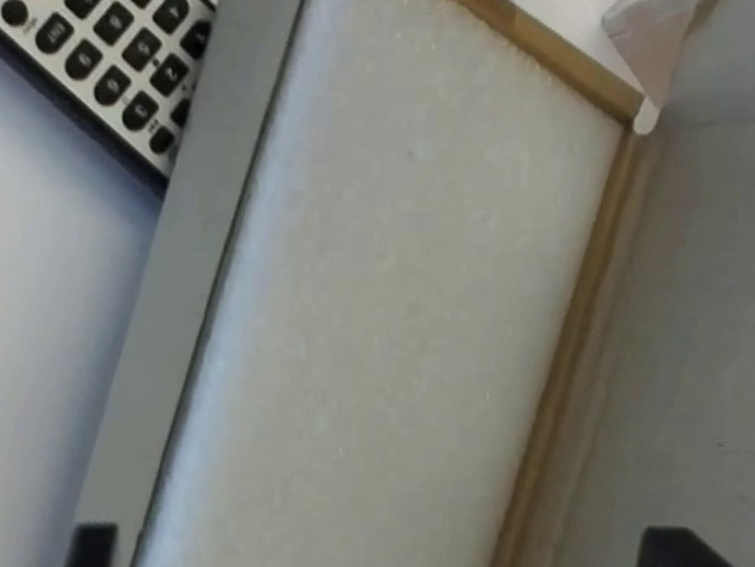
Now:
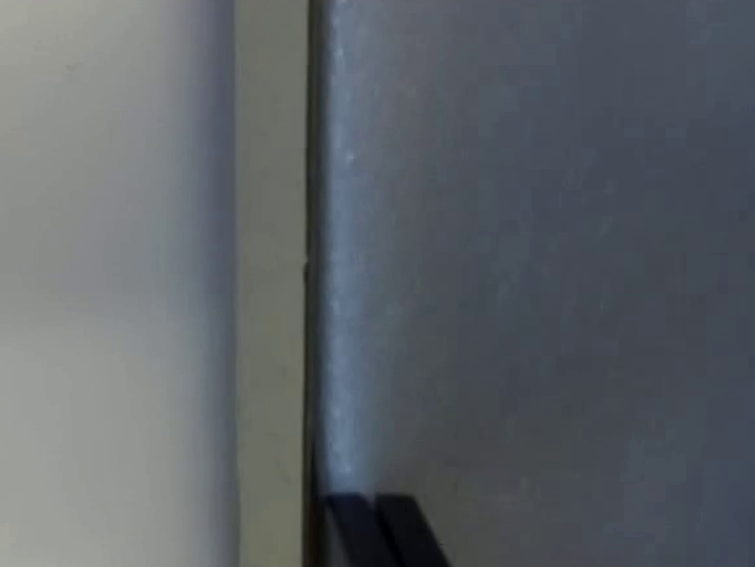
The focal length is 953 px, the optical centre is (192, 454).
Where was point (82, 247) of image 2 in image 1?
[54, 479]
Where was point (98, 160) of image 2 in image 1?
[74, 419]
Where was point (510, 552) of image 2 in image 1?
out of view
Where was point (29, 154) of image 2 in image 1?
[25, 410]
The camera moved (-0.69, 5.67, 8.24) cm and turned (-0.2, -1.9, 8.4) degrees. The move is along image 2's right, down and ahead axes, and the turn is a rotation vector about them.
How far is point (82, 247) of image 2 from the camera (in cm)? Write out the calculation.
Match in image 1: (54, 479)
Lens distortion: small
Corrected for the turn = (54, 479) rotated by (0.2, 1.9, -8.4) degrees = (91, 493)
Disparity in y = 493 - 247 = 246 px
Pixels from centre = 493 - 454 = 39 px
Depth = (focal length × move down - pixels from centre × move ahead) / disparity = (953 × 5.67 - 39 × 8.24) / 246 = (5403.51 - 321.36) / 246 = 5082.15 / 246 = 20.7 cm
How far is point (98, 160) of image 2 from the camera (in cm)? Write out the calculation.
Match in image 1: (74, 419)
Lens distortion: small
Corrected for the turn = (74, 419) rotated by (0.2, 1.9, -8.4) degrees = (102, 431)
Disparity in y = 431 - 160 = 271 px
Pixels from centre = 431 - 454 = -23 px
Depth = (focal length × move down - pixels from centre × move ahead) / disparity = (953 × 5.67 - (-23) × 8.24) / 271 = (5403.51 - (-189.52)) / 271 = 5593.03 / 271 = 20.6 cm
